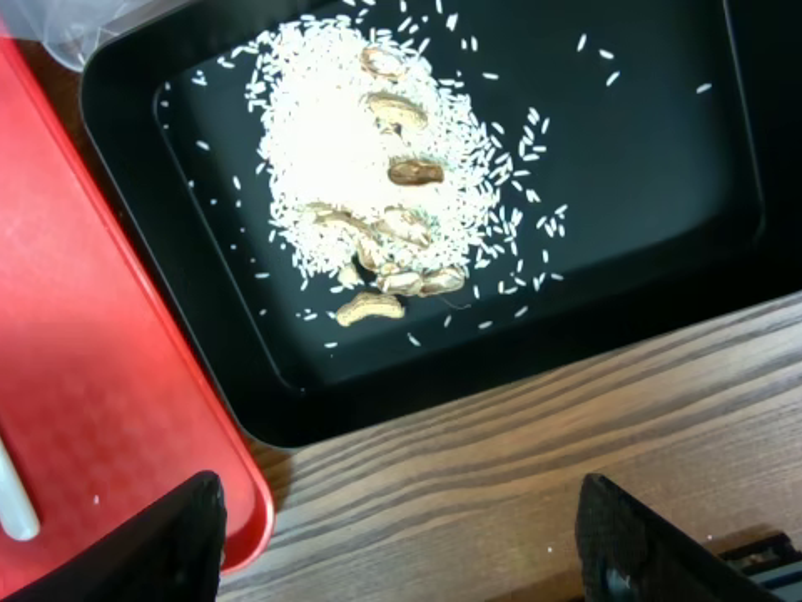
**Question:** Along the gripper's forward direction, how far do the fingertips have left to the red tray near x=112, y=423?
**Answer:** Approx. 16.9 cm

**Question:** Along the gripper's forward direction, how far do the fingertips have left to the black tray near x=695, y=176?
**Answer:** Approx. 17.0 cm

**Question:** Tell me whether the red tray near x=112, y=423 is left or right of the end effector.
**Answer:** Left

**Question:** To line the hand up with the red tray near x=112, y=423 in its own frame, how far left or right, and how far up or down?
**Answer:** Left 15.9 cm / down 11.5 cm

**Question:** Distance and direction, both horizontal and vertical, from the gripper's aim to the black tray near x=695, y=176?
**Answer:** Right 13.1 cm / up 2.1 cm

